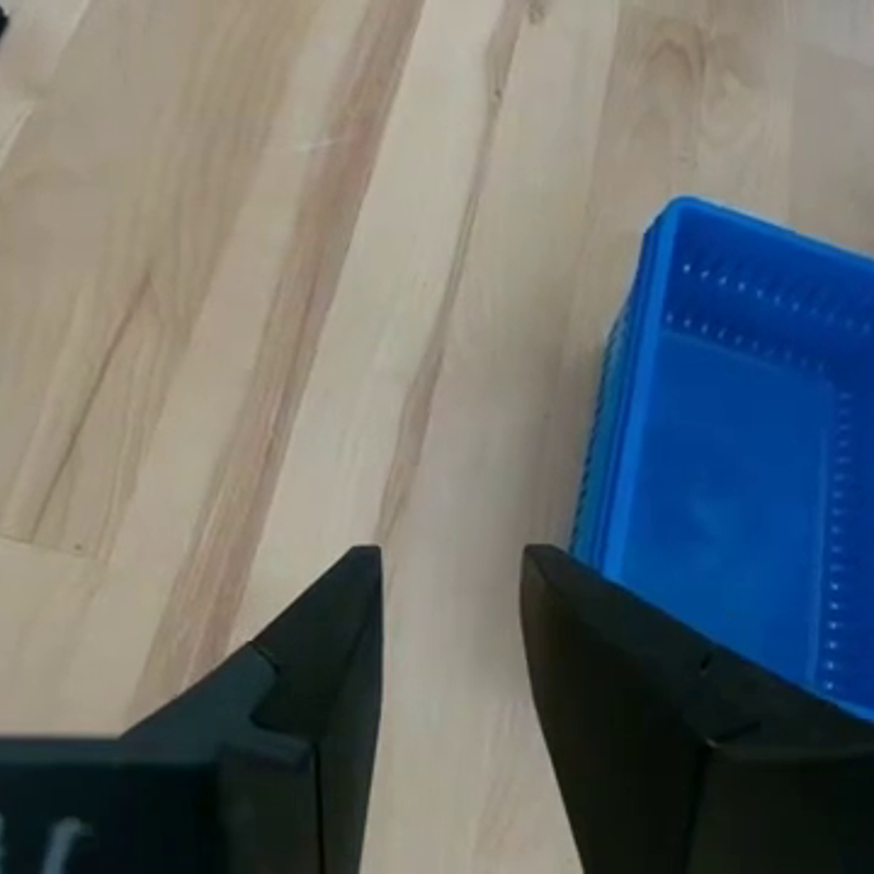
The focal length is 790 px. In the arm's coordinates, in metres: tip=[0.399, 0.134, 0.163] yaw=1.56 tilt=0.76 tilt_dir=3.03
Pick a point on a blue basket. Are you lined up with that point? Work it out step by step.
Blue basket: pixel (785, 489)
Where the gripper would land if lowered vertically: (362, 686)
Error right in the image ≈ 0.162 m
Error up in the image ≈ 0.075 m
Image right, in the arm's axes = (cos(yaw), sin(yaw)) = (cos(1.56), sin(1.56)) = (0.011, 1.000)
Image up, in the arm's axes = (-sin(yaw), cos(yaw)) = (-1.000, 0.011)
Move = error right × image right + error up × image up = 0.162 × (0.011, 1.000) + 0.075 × (-1.000, 0.011) = (-0.073, 0.163) m
Target = tip + move = (0.399, 0.134) + (-0.073, 0.163) = (0.326, 0.297) m
Distance to move = √((-0.073)² + 0.163²) = 0.179 m
Lined up (within 0.02 m)? 0.179 ≥ 0.02, so no
